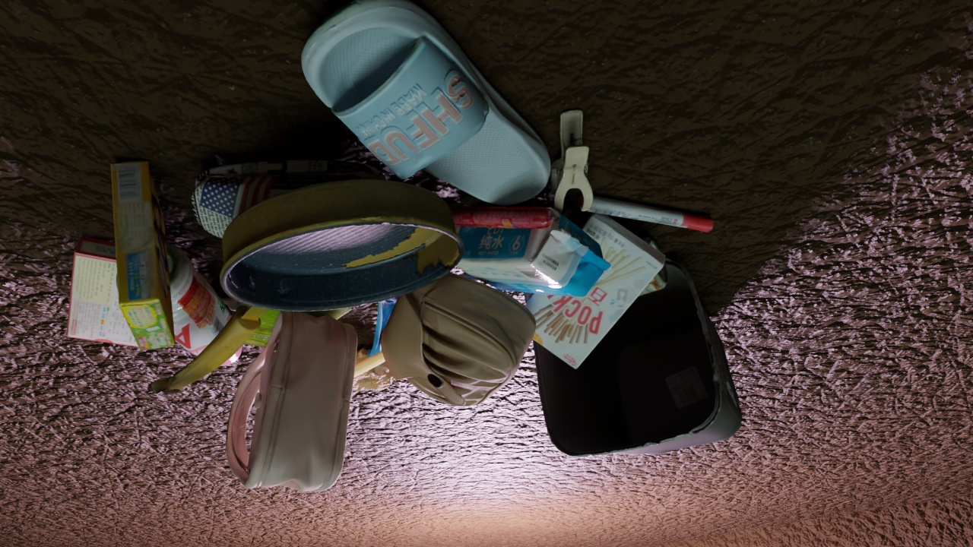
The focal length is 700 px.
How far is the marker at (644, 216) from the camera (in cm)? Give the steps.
Opposite edges: (591, 204), (713, 226)
True size across the line of sight ~ 12.1 cm
Size in pixels = sqrt((713 - 591)**2 + (226 - 204)**2) = 124 px
Distance = focal length * true size / size in pixels = 700 * 12.1 / 124 = 68.3 cm
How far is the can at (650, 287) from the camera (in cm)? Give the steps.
Opposite edges: (525, 302), (657, 244)
True size across the line of sight ~ 15.5 cm
Size in pixels = sqrt((657 - 525)**2 + (302 - 244)**2) = 144 px
Distance = focal length * true size / size in pixels = 700 * 15.5 / 144 = 75.3 cm
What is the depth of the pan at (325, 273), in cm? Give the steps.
Opposite edges: (150, 385), (461, 253)
True size across the line of sight ~ 29.7 cm
Size in pixels = sqrt((461 - 150)**2 + (385 - 253)**2) = 338 px
Distance = focal length * true size / size in pixels = 700 * 29.7 / 338 = 61.5 cm
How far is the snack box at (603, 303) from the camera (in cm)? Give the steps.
Opposite edges: (634, 234), (546, 349)
True size across the line of sight ~ 14.8 cm
Size in pixels = sqrt((634 - 546)**2 + (349 - 234)**2) = 145 px
Distance = focal length * true size / size in pixels = 700 * 14.8 / 145 = 71.4 cm
